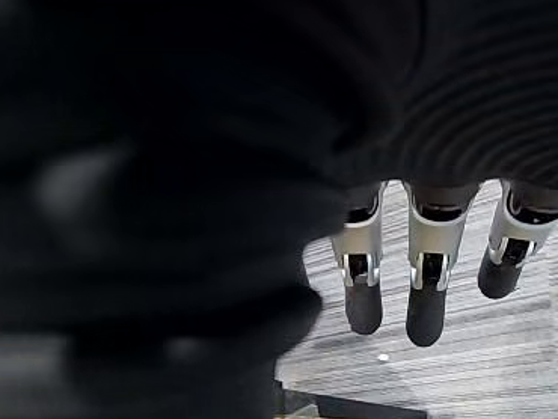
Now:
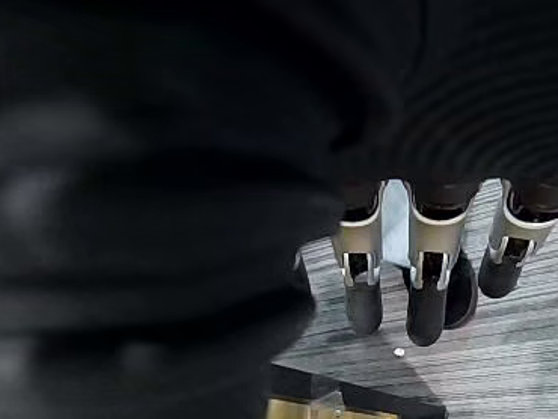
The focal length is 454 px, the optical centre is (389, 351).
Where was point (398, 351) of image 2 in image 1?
[383, 357]
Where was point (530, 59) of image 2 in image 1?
on the gripper
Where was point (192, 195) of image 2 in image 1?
on the gripper
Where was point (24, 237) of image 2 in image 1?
on the gripper
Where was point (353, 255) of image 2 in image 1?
on the gripper
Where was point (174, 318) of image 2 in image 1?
on the gripper
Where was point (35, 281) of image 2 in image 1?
on the gripper
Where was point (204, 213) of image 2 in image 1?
on the gripper
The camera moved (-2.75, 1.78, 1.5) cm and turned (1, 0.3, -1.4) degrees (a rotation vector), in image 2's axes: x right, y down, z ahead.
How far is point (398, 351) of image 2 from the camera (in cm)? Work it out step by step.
Match in image 1: (383, 357)
Lens distortion: small
With the camera's turn undone = (383, 357) rotated by (-1, -0.3, 1.4) degrees = (380, 365)
Disparity in x = 380 - 398 = -18 px
Pixels from centre = 380 - 389 = -9 px
Depth = (focal length · move right - pixels from centre · move ahead) / disparity = (454 · (-2.75) - (-9) · 1.5) / (-18) = (-1248.5 - (-13.5)) / (-18) = -1235 / (-18) = 68.6 cm
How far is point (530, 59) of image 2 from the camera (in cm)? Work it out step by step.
Match in image 1: it moves with the camera, so can't triangulate
Depth by eye ≈ 5.3 cm
